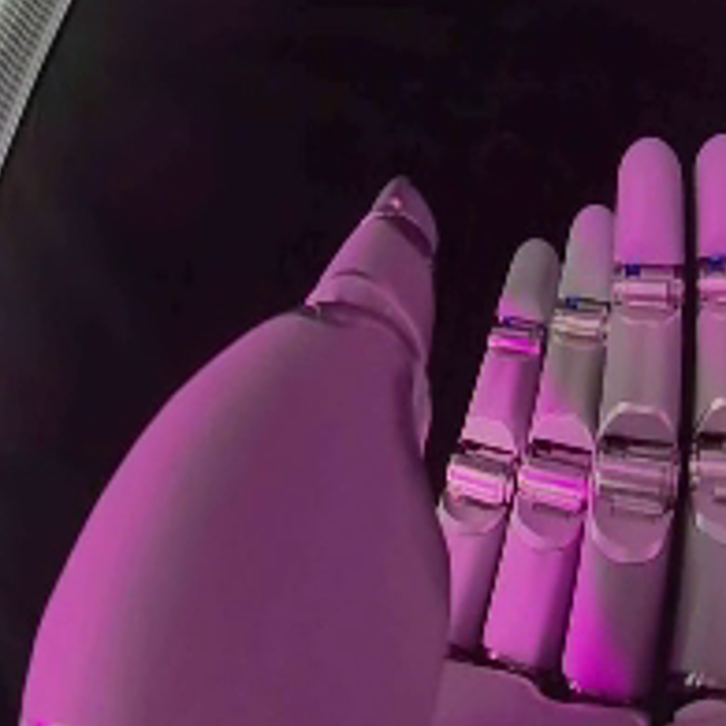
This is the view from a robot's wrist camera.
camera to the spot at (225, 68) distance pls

I'd say 863 millimeters.

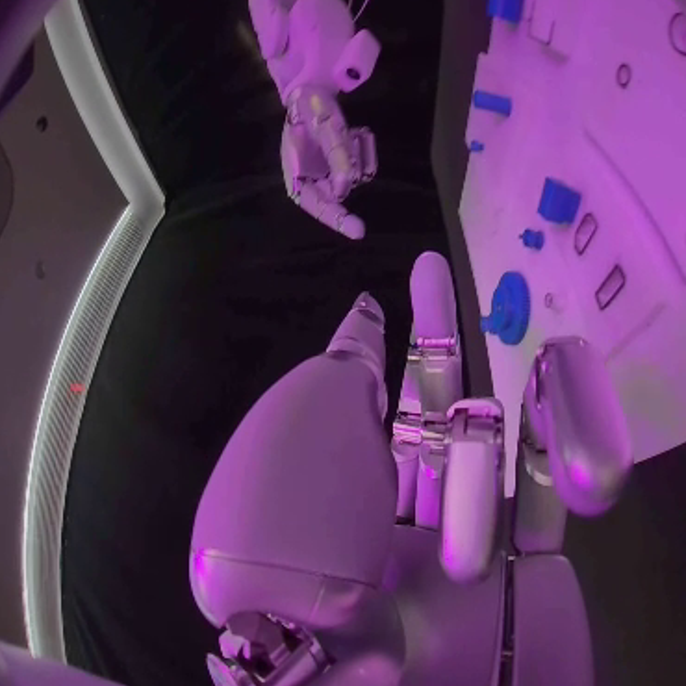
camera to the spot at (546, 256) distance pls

I'd say 162 millimeters.

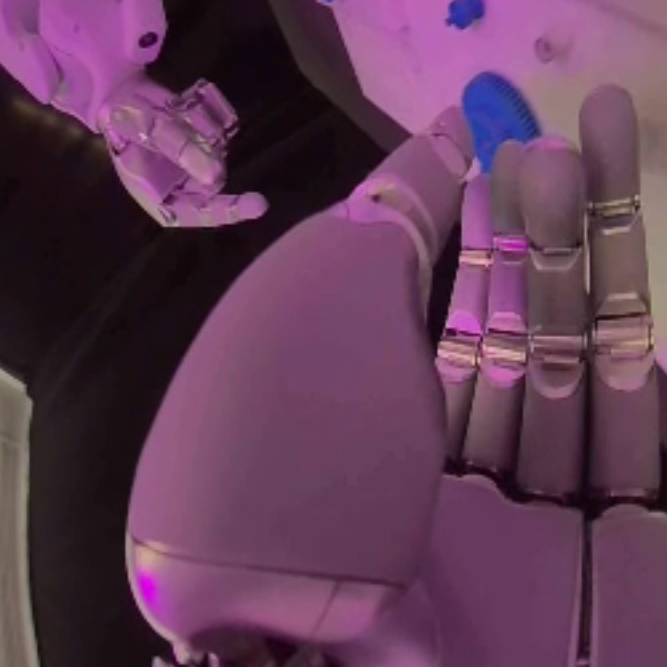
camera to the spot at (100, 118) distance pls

I'd say 273 millimeters.

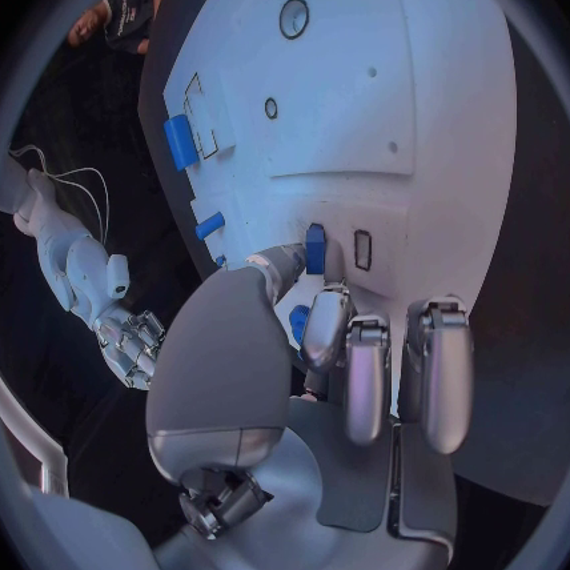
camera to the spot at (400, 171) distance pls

I'd say 73 millimeters.

